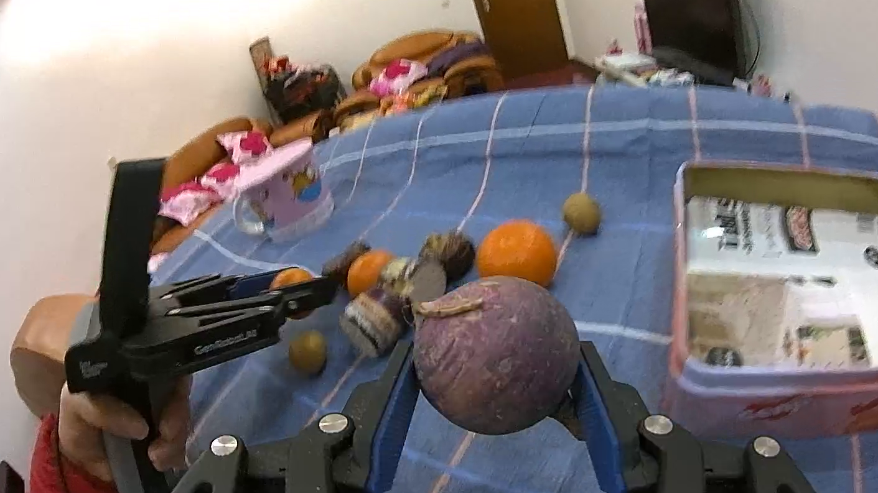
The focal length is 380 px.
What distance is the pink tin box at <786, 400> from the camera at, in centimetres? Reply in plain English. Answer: Relative to the camera, the pink tin box at <786, 400> sits at a depth of 9.8 cm.
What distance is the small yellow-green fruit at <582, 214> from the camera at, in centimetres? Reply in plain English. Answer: Relative to the camera, the small yellow-green fruit at <582, 214> sits at a depth of 24.8 cm.
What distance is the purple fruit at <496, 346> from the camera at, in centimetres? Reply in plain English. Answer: Relative to the camera, the purple fruit at <496, 346> sits at a depth of 9.0 cm.
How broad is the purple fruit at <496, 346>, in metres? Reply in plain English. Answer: For the purple fruit at <496, 346>, the width is 0.044 m.
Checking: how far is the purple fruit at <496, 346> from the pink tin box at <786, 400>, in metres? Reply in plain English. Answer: The straight-line distance between the purple fruit at <496, 346> and the pink tin box at <786, 400> is 0.108 m.
